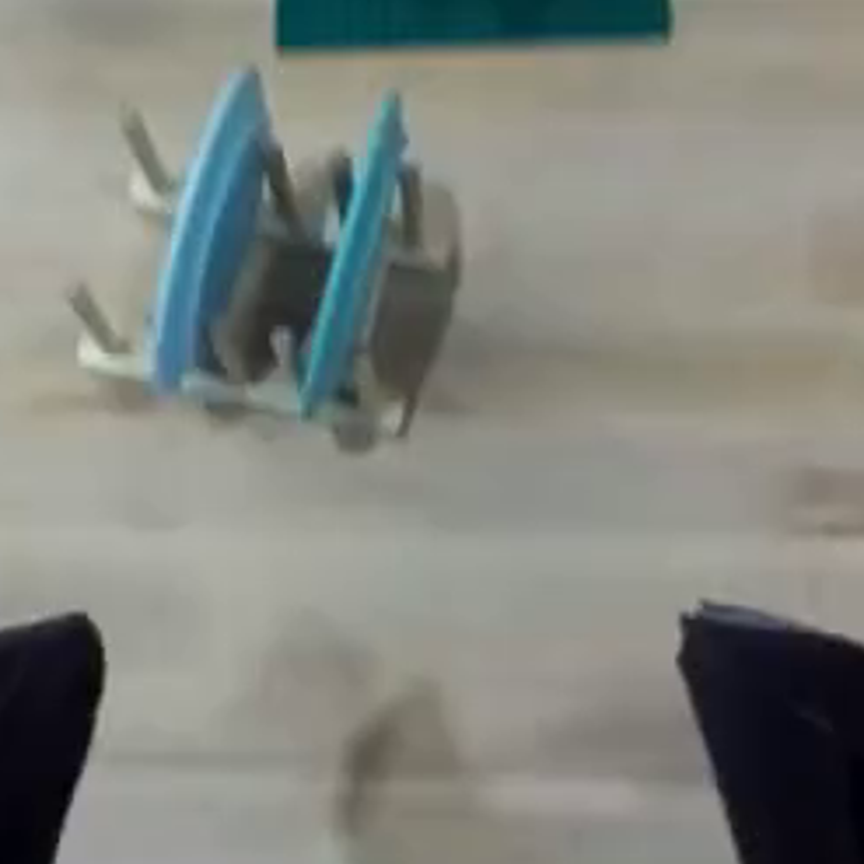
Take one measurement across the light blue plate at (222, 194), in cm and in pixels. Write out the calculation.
Actual span ≈ 10.4 cm
Edge pixels: (158, 389), (260, 81)
Span in the image = sqrt((260 - 158)^2 + (389 - 81)^2) = 324 px
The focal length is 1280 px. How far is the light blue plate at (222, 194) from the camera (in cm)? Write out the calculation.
Depth = focal length * actual span / span in the image = 1280 * 10.4 / 324 = 41.1 cm
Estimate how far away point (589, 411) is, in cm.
48.3
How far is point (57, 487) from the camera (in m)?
0.49
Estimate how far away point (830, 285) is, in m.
0.49
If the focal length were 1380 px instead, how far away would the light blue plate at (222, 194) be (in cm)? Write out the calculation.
Depth = focal length * actual span / span in the image = 1380 * 10.4 / 324 = 44.3 cm
